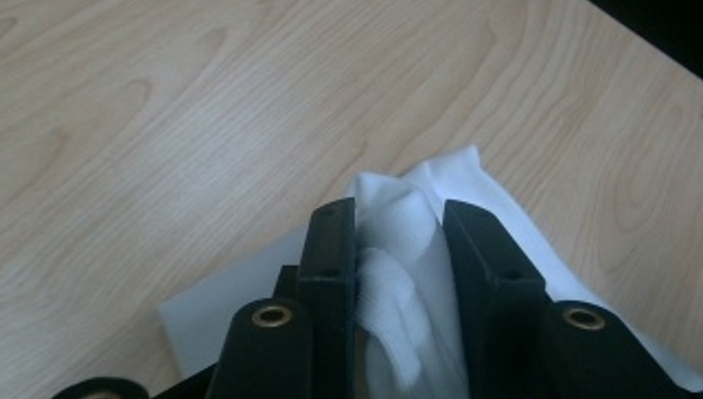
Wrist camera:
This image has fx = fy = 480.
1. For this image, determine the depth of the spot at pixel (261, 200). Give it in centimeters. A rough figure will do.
Approx. 20cm.
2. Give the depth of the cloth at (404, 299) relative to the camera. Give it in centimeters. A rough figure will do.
Approx. 8cm.
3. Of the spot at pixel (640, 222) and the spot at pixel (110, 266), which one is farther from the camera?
The spot at pixel (640, 222).
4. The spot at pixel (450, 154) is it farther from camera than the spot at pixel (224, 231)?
Yep.
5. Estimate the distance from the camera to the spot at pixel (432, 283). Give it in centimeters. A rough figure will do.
Approx. 9cm.
